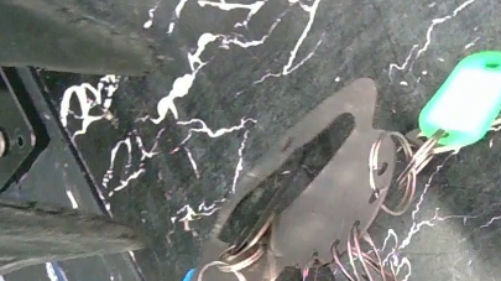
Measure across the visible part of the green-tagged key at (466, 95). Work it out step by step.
Actual size ~ 2.2 cm
Edge pixels: (446, 79), (495, 117)
Apparent size = sqrt((495 - 446)**2 + (117 - 79)**2) = 62 px
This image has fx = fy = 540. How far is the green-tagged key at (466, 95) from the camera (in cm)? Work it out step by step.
Distance from the camera = focal length * actual size / apparent size = 540 * 2.2 / 62 = 19.2 cm
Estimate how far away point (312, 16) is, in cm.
22.4
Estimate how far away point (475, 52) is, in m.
0.20
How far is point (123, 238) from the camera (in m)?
0.12
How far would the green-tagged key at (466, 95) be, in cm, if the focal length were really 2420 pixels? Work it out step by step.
Distance from the camera = focal length * actual size / apparent size = 2420 * 2.2 / 62 = 85.9 cm
